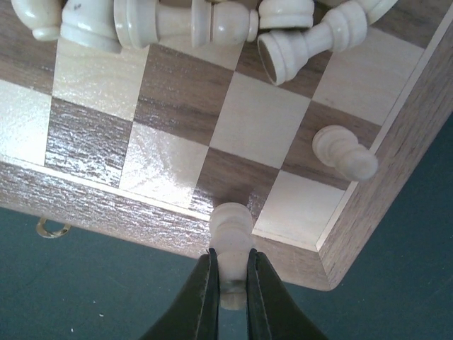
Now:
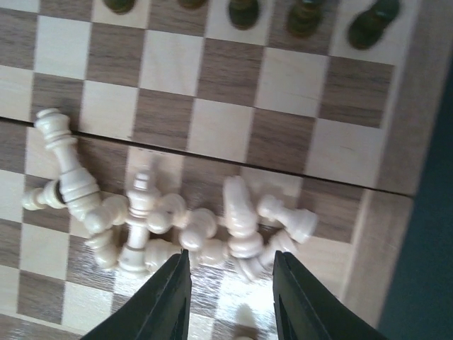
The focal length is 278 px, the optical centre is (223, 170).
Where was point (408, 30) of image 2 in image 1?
out of view
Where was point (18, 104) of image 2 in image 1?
out of view
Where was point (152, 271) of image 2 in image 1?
[125, 40]
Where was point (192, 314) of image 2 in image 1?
[177, 138]
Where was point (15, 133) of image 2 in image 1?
out of view
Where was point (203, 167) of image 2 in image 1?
out of view
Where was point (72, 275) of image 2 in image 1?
out of view
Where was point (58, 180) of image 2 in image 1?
out of view
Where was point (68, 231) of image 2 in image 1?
out of view
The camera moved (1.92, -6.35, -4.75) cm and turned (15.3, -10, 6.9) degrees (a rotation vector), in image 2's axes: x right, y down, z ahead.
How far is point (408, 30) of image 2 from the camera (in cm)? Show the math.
Same point in image 1: out of view, so can't triangulate
Depth ≈ 12.6 cm
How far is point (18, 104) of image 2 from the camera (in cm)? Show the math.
Same point in image 1: out of view, so can't triangulate
Depth ≈ 15.3 cm
